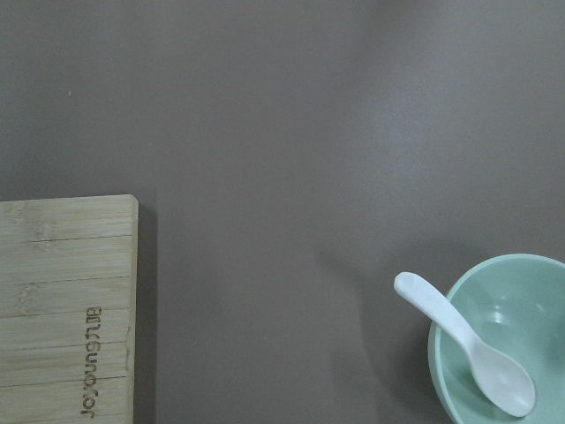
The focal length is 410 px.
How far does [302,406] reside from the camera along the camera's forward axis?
11.25 inches

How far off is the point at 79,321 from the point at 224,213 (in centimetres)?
12.8

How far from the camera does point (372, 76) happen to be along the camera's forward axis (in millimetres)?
378

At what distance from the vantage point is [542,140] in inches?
14.42

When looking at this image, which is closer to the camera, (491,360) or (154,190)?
(491,360)

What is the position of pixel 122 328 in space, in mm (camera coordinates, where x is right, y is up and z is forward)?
(-110, -78, 282)

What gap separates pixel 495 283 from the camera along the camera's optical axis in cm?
28.6

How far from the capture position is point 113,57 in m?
0.370

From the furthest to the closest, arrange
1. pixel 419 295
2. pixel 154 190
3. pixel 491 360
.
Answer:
pixel 154 190
pixel 491 360
pixel 419 295

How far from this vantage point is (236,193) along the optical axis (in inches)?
13.15

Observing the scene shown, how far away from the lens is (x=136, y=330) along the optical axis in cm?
29.6

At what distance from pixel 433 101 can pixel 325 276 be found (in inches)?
7.53

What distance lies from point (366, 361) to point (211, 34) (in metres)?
0.316

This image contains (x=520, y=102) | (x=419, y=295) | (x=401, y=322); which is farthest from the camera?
(x=520, y=102)

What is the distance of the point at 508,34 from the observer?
404mm

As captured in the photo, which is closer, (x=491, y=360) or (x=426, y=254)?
(x=491, y=360)

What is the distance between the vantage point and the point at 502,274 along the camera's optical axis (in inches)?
11.03

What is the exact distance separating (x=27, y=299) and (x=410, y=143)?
0.320 meters

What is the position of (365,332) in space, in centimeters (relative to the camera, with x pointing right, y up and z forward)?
(6.1, -8.8, 30.4)

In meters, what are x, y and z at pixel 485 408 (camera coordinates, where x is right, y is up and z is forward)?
(0.137, -0.131, 0.275)

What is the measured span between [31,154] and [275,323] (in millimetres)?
241

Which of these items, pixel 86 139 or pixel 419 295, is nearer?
pixel 419 295

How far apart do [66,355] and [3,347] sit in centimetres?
4.2
